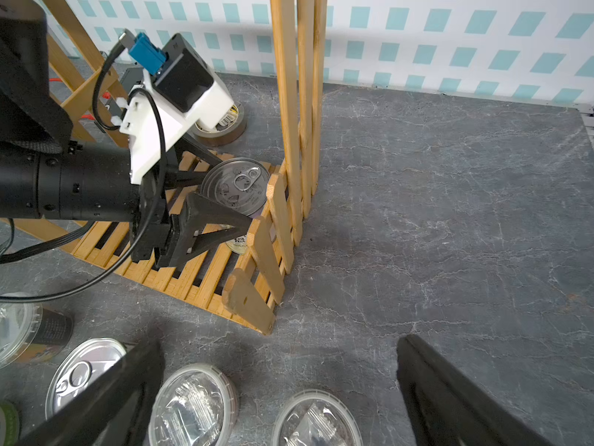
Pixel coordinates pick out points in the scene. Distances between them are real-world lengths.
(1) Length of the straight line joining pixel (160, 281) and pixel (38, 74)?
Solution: Roughly 22.6 cm.
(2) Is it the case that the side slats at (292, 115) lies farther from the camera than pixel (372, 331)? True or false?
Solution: false
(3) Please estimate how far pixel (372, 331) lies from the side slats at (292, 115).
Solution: Looks like 23.4 cm.
